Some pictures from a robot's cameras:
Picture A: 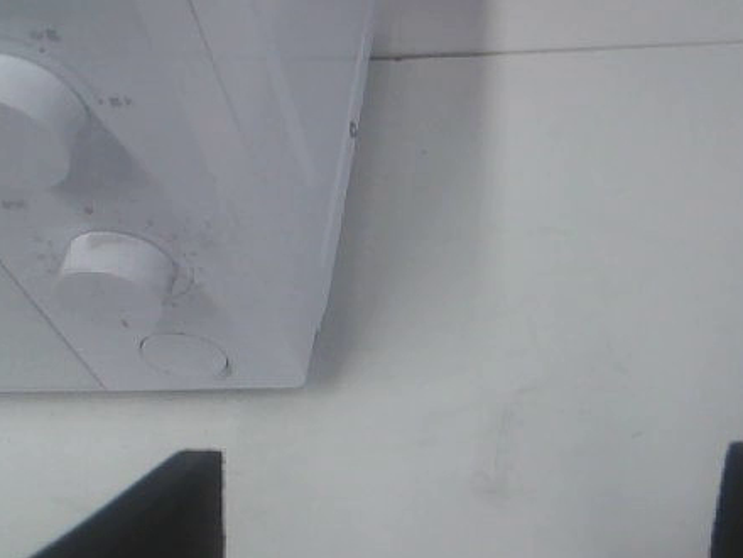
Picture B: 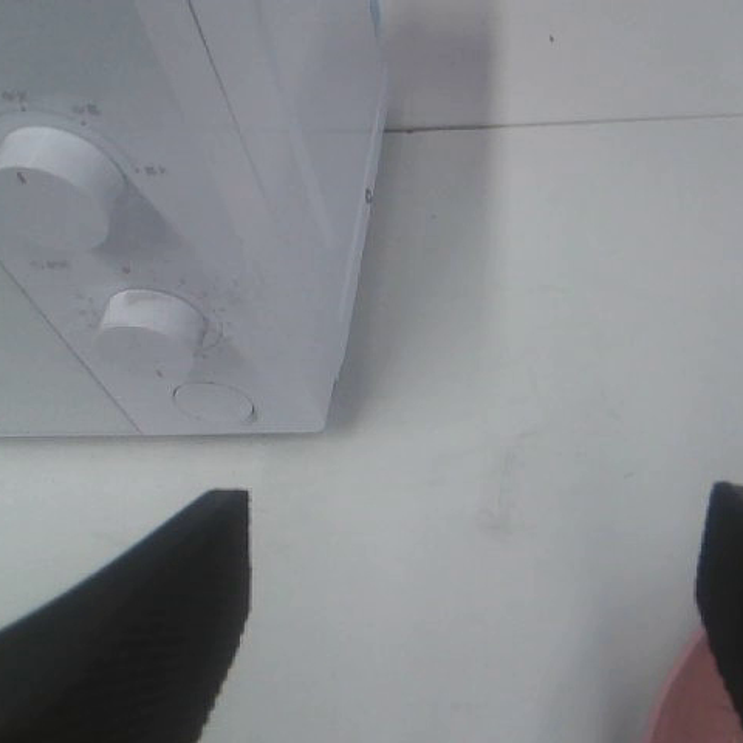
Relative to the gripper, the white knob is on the left.
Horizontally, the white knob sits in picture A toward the left.
